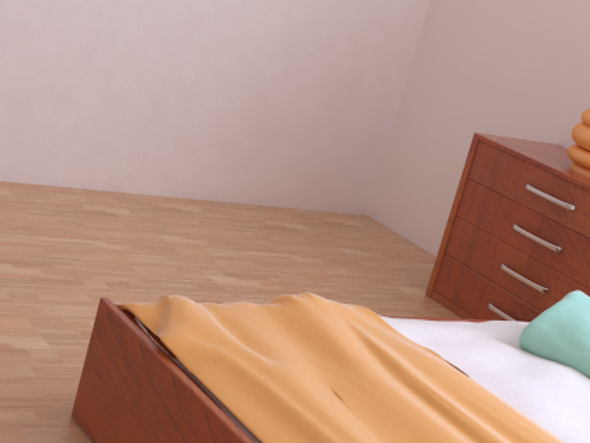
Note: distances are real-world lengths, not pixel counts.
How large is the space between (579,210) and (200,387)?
1929 mm

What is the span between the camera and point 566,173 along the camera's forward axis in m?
4.15

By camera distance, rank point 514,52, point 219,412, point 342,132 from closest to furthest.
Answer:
point 219,412, point 514,52, point 342,132

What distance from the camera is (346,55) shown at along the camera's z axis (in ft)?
17.0

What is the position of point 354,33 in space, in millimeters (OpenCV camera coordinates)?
(247, -777, 5155)

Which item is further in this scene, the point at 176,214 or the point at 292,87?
the point at 292,87

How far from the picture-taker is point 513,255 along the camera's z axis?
4.31 m

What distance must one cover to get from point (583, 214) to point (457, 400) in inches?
59.5

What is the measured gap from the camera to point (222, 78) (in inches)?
192

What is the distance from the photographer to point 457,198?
4.53 m

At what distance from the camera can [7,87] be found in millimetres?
4390

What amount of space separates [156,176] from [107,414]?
7.24ft

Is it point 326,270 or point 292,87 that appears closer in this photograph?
point 326,270

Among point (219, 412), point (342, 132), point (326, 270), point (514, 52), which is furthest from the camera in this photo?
point (342, 132)

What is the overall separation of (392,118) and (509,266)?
129cm

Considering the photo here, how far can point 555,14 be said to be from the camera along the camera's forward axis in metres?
4.75

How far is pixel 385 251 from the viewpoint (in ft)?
16.6

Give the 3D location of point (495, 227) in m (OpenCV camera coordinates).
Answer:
(0.68, 0.01, 4.38)

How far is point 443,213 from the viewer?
5.18m

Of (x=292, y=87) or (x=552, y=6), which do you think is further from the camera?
(x=292, y=87)

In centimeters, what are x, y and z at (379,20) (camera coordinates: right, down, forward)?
(35, -84, 520)

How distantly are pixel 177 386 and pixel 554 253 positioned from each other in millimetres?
1968

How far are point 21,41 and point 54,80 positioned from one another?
20cm
